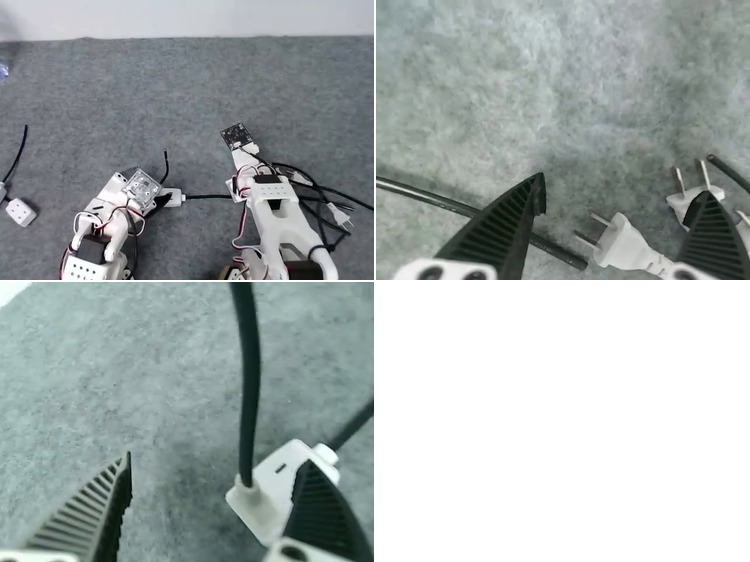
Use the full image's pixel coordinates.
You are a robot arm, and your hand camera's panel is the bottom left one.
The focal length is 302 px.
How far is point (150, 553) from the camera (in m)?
0.164
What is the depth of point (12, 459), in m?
0.209
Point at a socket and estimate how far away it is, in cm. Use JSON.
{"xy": [274, 492], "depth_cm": 15.4}
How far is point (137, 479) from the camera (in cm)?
17.9
